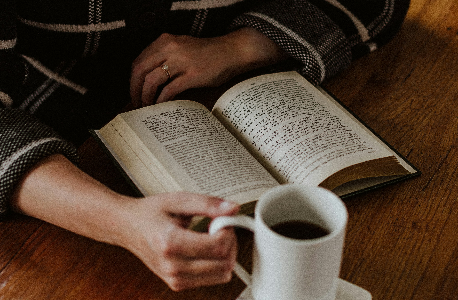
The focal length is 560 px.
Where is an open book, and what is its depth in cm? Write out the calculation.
Location: (253, 143)
Edge pixels: (95, 136), (417, 170)
Span in pixels = sqrt((417 - 95)**2 + (170 - 136)**2) = 324 px
True span ~ 27.0 cm
Distance = focal length * true span / span in pixels = 560 * 27.0 / 324 = 46.7 cm
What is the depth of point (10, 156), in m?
0.423
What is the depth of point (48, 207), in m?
0.424
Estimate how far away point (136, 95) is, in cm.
55.7
